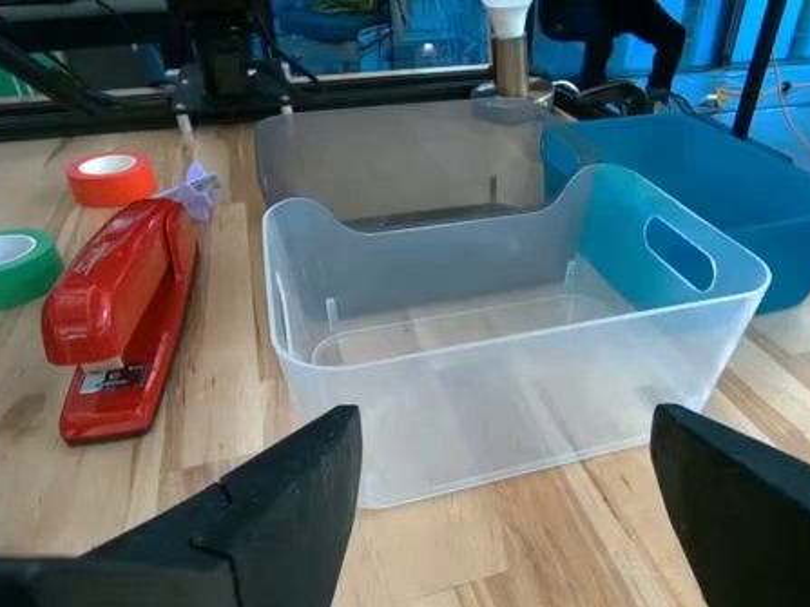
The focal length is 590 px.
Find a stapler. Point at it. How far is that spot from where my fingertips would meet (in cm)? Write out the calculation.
Where the fingertips would meet: at (517, 425), depth ≈ 10.9 cm
Stapler: at (116, 299), depth ≈ 27.1 cm
Ahead = object depth - fingertip depth = 27.1 - 10.9 = 16.2 cm
Right of the fingertips ≈ -17.1 cm
Down from the fingertips ≈ -3.1 cm
Straight-line distance = √(ahead² + right² + down²) = √(16.2² + (-17.1)² + (-3.1)²) = 23.8 cm
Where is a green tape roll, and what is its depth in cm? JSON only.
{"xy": [0, 270], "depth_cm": 34.4}
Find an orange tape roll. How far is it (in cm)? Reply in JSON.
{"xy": [113, 178], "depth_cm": 46.3}
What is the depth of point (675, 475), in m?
0.096
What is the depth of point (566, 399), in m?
0.229
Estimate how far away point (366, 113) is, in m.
0.406
